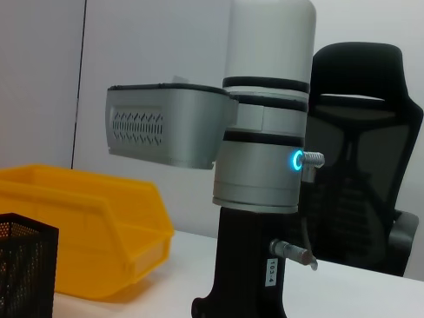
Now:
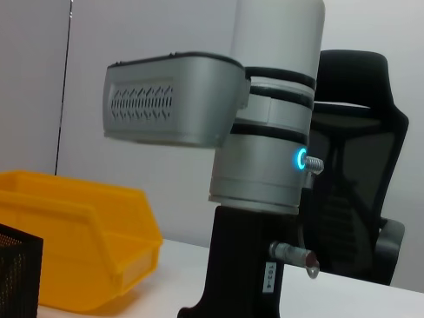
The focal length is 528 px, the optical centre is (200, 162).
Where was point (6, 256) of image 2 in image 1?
[24, 245]
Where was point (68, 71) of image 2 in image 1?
[82, 67]
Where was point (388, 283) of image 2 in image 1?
[402, 274]
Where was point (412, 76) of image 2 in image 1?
out of view
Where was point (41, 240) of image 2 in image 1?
[56, 230]
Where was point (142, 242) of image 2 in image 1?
[154, 233]
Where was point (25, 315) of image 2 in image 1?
[42, 301]
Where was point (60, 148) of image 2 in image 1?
[75, 142]
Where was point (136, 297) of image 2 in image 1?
[149, 286]
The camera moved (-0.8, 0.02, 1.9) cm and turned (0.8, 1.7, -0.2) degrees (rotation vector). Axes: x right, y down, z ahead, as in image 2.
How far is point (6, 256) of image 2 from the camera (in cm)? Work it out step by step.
Same point in image 1: (24, 245)
Lens distortion: small
Corrected for the turn = (24, 245) rotated by (-0.8, -1.7, 0.2) degrees = (6, 253)
Shift in y = 253 - 256 = -3 px, too small to triangulate
Depth ≈ 41.9 cm
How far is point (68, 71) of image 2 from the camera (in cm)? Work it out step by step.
Same point in image 1: (82, 67)
Lens distortion: small
Corrected for the turn = (82, 67) rotated by (-0.8, -1.7, 0.2) degrees = (66, 74)
Shift in y = 74 - 71 = 3 px, too small to triangulate
Depth ≈ 96.1 cm
